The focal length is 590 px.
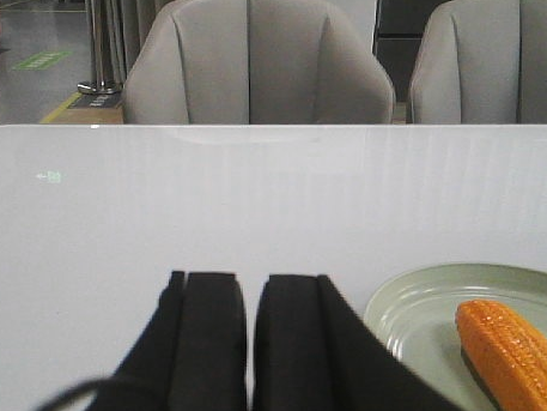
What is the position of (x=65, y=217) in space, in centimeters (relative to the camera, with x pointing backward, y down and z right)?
(-58.7, 1.2, -21.0)

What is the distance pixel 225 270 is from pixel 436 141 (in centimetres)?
42.7

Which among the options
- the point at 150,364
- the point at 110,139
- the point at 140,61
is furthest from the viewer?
the point at 140,61

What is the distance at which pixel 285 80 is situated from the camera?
1.115 m

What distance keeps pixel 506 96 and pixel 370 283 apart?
82.3 cm

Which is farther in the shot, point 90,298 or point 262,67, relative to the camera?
point 262,67

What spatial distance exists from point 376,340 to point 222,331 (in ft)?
0.078

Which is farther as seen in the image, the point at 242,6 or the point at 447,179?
the point at 242,6

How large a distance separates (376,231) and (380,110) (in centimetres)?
52.6

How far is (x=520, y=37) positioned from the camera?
3.791ft

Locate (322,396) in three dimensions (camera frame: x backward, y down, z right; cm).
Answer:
(-8.4, 2.6, 0.7)

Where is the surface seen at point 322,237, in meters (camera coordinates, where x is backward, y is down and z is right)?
(-0.556, 0.030, 0.046)

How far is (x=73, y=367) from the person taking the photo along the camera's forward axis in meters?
0.389

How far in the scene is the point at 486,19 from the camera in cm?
113.8

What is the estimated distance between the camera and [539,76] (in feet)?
3.768

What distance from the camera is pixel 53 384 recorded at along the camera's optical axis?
0.375 meters

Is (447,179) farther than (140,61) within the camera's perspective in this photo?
No

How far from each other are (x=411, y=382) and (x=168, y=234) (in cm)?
49.2

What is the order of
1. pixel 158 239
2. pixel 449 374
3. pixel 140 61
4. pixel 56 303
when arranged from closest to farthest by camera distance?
1. pixel 449 374
2. pixel 56 303
3. pixel 158 239
4. pixel 140 61

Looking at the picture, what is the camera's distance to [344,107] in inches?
42.41

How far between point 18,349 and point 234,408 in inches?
14.77

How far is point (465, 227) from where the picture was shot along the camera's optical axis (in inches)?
22.79

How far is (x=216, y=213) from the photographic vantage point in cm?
59.8
